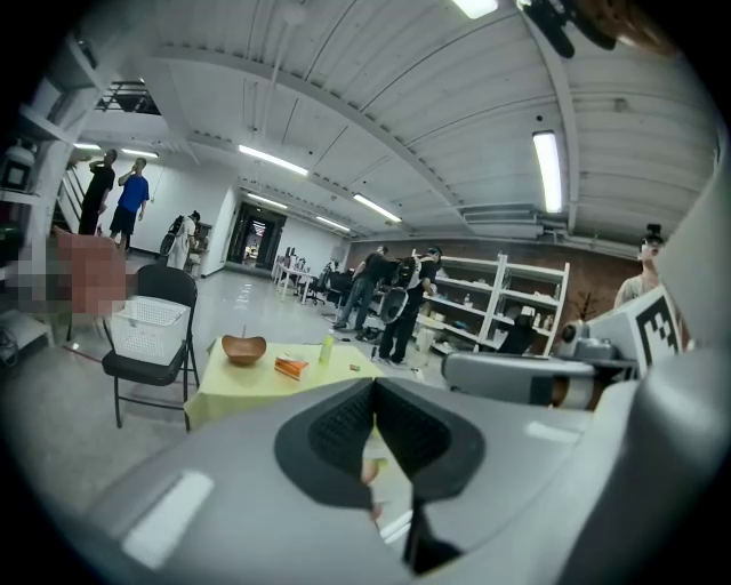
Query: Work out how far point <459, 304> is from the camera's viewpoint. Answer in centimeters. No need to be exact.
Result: 285cm
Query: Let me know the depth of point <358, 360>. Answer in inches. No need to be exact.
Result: 46in
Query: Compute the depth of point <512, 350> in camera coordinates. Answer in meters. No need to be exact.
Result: 1.55m
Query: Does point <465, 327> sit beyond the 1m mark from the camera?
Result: Yep
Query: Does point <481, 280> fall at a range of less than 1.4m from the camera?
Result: Nope
